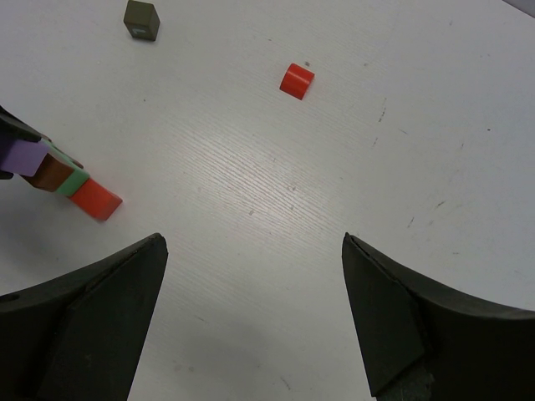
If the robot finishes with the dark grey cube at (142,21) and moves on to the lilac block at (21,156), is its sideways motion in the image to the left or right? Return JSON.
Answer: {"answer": "left"}
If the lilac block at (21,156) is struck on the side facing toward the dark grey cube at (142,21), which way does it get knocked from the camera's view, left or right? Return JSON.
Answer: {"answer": "left"}
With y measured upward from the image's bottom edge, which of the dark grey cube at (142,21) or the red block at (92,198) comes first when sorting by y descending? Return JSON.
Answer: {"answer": "the dark grey cube"}
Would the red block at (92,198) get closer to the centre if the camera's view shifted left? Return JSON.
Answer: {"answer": "yes"}
